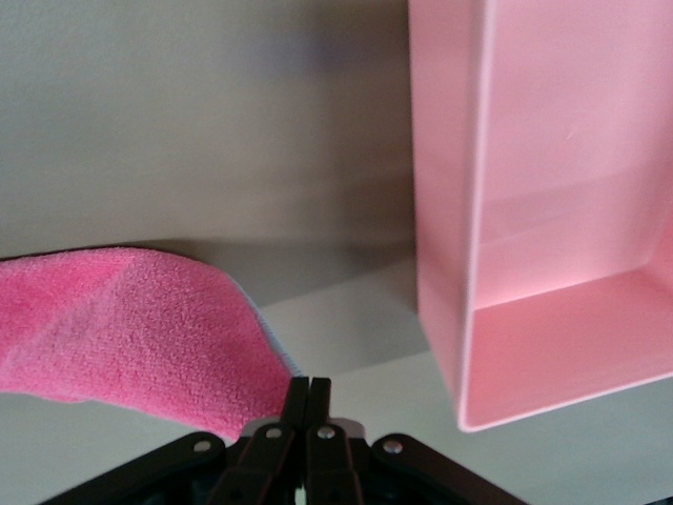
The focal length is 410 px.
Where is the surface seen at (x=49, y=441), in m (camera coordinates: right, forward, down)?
(-0.243, 0.339, 0.157)

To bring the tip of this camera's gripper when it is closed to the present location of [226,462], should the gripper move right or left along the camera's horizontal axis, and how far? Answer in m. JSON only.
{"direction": "left", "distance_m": 0.020}

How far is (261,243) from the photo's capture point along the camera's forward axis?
0.910ft

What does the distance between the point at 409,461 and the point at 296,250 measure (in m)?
0.20

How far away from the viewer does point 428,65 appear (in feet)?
0.66

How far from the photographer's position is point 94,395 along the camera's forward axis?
0.696ft

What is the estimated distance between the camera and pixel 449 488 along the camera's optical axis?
9.2cm

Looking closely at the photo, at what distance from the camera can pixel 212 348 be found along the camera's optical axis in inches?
7.62

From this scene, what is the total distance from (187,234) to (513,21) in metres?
0.23

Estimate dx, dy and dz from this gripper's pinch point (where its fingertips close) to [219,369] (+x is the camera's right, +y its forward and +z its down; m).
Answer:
(-0.044, 0.022, -0.007)

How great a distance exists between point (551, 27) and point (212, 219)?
0.23 meters

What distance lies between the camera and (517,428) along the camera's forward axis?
1.616 ft

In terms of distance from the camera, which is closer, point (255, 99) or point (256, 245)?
point (255, 99)

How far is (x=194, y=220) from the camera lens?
258 mm

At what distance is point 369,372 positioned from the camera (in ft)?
1.23

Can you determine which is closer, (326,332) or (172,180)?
(172,180)

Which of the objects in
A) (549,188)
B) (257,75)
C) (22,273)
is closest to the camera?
(257,75)

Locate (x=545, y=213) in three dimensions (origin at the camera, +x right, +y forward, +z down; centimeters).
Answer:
(15.9, 31.2, -3.2)

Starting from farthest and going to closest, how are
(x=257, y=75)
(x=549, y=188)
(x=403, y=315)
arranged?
(x=403, y=315), (x=549, y=188), (x=257, y=75)

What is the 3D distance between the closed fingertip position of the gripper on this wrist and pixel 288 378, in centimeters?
2.0

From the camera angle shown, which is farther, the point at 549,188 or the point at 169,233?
the point at 549,188

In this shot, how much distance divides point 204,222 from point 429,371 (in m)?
0.26

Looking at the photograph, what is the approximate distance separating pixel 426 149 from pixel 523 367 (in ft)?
0.61

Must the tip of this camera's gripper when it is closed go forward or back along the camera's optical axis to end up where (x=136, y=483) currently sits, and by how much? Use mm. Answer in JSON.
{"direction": "back", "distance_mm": 70}

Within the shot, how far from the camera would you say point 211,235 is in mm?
266

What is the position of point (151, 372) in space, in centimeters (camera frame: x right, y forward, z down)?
(-9.1, 19.6, 5.7)

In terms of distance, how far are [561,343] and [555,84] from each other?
0.19 meters
